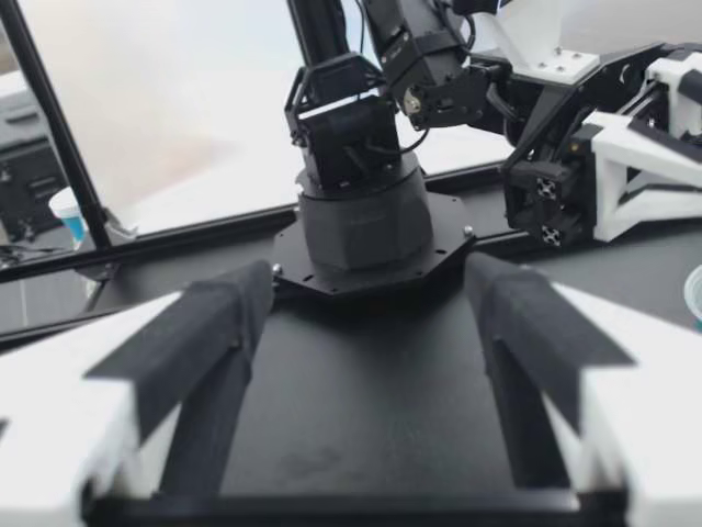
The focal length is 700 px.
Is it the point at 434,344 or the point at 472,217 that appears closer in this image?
the point at 434,344

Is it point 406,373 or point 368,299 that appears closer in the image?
point 406,373

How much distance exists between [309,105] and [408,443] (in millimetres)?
279

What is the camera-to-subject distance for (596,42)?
79.9cm

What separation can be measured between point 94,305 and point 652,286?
1.844 ft

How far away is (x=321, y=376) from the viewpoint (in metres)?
0.570

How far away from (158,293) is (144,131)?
19.6cm

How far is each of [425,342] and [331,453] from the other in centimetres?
14.1

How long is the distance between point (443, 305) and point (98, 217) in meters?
0.438

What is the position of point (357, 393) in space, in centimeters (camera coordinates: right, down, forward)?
(0.7, 9.2, 54.2)

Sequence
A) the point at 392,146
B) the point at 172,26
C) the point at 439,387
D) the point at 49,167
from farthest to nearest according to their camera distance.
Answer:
the point at 49,167
the point at 172,26
the point at 392,146
the point at 439,387

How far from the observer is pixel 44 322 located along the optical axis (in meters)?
0.712

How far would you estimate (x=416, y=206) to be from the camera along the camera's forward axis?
0.652 metres

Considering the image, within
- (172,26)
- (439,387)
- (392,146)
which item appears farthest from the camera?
(172,26)

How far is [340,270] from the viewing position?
2.173ft

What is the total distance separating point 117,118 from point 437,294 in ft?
1.382

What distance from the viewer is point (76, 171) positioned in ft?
2.608

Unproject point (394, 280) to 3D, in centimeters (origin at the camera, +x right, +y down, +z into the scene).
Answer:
(4.2, 0.6, 63.8)

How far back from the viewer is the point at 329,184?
62.6 cm

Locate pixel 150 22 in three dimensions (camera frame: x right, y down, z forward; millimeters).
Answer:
(-211, -270, 749)

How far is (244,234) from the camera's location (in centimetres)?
84.5

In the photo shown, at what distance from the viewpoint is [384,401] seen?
52.8cm
